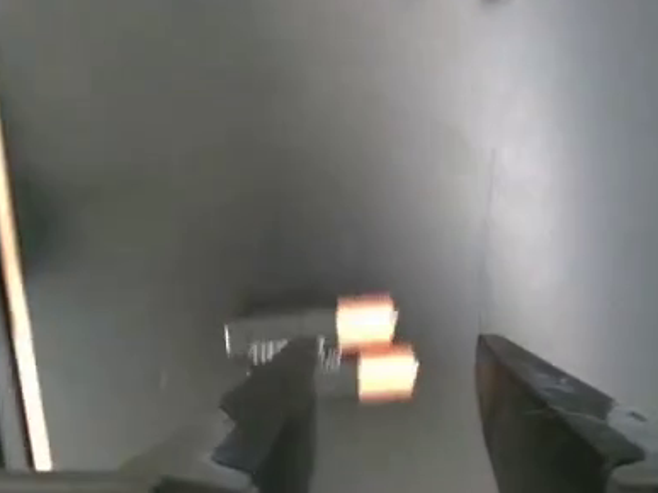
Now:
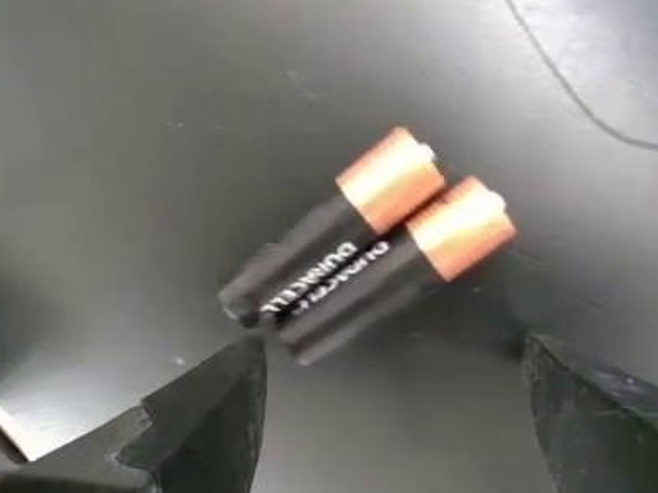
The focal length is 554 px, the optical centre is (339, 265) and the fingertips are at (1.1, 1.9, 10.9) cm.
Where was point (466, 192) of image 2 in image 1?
[400, 356]
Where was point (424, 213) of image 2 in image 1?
[372, 352]
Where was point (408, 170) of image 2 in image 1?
[379, 324]
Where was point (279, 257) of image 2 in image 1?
[281, 328]
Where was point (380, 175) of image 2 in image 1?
[362, 319]
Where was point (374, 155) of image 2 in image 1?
[366, 303]
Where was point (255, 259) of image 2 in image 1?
[264, 320]
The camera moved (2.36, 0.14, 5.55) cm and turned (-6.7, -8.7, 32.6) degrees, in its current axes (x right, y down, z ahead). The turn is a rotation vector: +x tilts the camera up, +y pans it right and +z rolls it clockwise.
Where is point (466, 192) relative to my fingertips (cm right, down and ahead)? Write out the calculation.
In image 1: (400, 356)
Lens distortion: small
Corrected for the turn = (400, 356) rotated by (6.7, 8.7, -32.6) degrees = (505, 224)
Parallax in x = 505 - 466 = 39 px
Pixels from centre = 505 - 339 = 166 px
Depth = (focal length · move right - pixels from centre · move ahead) / parallax = (554 · 2.36 - 166 · 5.55) / 39 = (1307.44 - 921.3) / 39 = 386.14 / 39 = 9.9 cm
Right of the camera = (x - centre x) · depth / focal length = (466 - 339) · 9.9 / 554 = 2.3 cm
Down from the camera = (y - centre y) · depth / focal length = (192 - 265) · 9.9 / 554 = -1.3 cm
From the fingertips = (right, down, depth) - fingertips = (2.3, -1.3, 9.9) - (1.1, 1.9, 10.9) = (1.2, -3.2, -1.0) cm
Is that point where the fingertips would close? no
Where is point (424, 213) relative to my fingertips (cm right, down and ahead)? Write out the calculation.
In image 1: (372, 352)
Lens distortion: small
Corrected for the turn = (372, 352) rotated by (6.7, 8.7, -32.6) degrees = (477, 236)
Parallax in x = 477 - 424 = 53 px
Pixels from centre = 477 - 339 = 138 px
Depth = (focal length · move right - pixels from centre · move ahead) / parallax = (554 · 2.36 - 138 · 5.55) / 53 = (1307.44 - 765.9) / 53 = 541.54 / 53 = 10.2 cm
Right of the camera = (x - centre x) · depth / focal length = (424 - 339) · 10.2 / 554 = 1.6 cm
Down from the camera = (y - centre y) · depth / focal length = (213 - 265) · 10.2 / 554 = -1.0 cm
From the fingertips = (right, down, depth) - fingertips = (1.6, -1.0, 10.2) - (1.1, 1.9, 10.9) = (0.5, -2.9, -0.7) cm
Is that point where the fingertips would close? no
